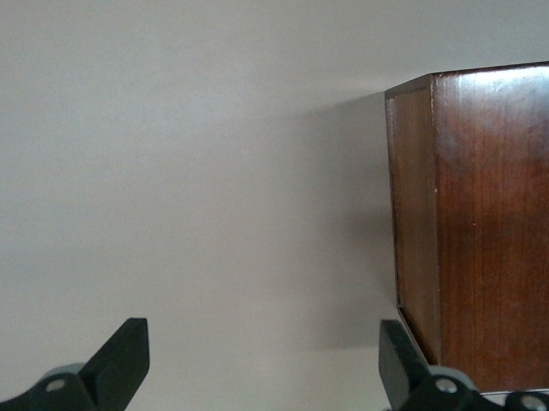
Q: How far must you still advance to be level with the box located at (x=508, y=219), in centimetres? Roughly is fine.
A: 23
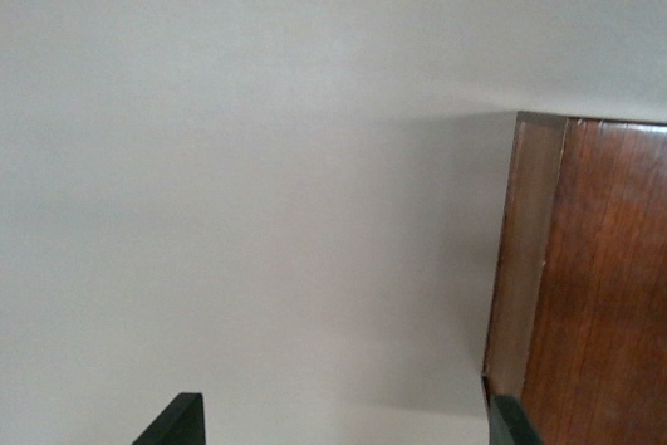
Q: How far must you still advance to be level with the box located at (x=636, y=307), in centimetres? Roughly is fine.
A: 22
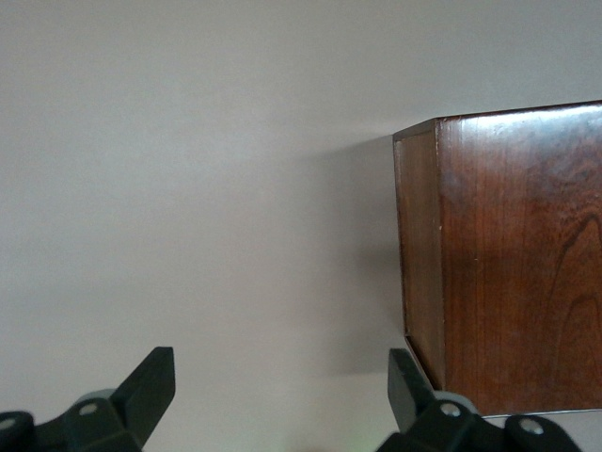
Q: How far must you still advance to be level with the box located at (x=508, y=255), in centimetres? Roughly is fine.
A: 22
